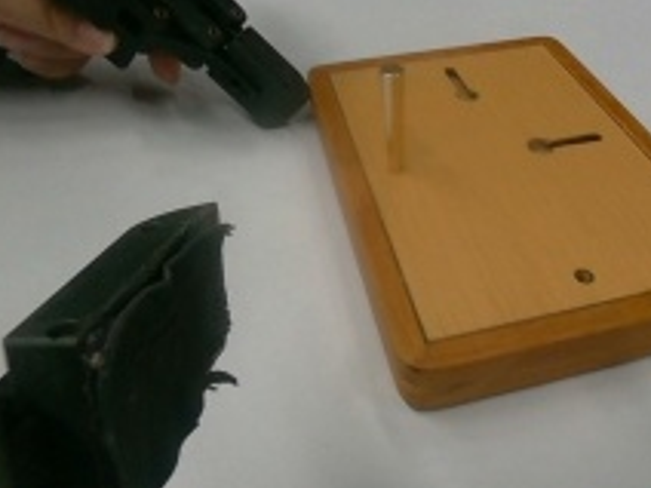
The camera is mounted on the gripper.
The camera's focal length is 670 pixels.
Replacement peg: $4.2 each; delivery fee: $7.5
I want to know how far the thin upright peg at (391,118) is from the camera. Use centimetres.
23.2 centimetres
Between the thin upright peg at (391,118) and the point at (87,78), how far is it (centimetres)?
18.8 centimetres
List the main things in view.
Wooden board, clear upright peg, black gripper parts, a hand, white surface
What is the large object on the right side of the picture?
It is a wooden board with a raised rim, rounded corners and slots in its surface.
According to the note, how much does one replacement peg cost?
$4.2
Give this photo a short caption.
Slotted wooden board beside black gripper jaws
